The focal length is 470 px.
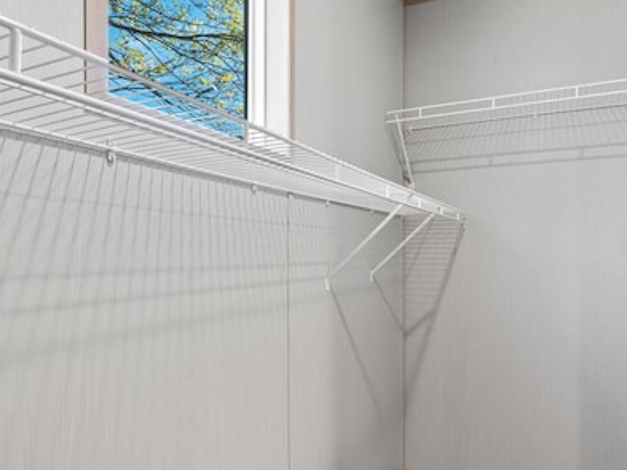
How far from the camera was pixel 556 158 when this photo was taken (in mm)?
2112

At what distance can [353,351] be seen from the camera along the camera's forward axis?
1.85 metres

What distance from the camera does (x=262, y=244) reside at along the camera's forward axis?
132cm

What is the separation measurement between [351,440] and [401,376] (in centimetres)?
63

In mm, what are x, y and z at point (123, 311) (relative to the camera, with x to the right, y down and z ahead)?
(-353, 146, 910)

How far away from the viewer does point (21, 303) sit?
750mm

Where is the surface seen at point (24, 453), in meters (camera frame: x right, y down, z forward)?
(-0.44, 0.34, 0.75)

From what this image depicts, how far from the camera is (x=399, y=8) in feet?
7.99

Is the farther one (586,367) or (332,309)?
(586,367)

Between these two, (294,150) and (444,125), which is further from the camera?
(444,125)

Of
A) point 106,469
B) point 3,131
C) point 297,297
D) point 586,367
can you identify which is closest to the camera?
point 3,131

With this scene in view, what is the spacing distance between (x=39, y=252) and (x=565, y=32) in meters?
2.29

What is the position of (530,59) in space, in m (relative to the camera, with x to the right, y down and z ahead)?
(1.02, -0.82, 2.18)

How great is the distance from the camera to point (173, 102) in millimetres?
1202

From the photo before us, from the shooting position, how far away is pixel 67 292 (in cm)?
82

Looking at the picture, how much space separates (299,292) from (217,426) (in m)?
0.48

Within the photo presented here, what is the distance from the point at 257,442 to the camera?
1278 millimetres

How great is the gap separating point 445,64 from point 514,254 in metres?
1.01

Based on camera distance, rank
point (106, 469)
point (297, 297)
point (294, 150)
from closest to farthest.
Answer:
point (106, 469)
point (294, 150)
point (297, 297)

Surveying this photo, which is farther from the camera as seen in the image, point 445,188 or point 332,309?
point 445,188

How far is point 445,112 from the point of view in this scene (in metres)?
2.33

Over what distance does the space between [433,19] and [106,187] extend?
2081 millimetres

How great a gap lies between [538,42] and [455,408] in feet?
5.92
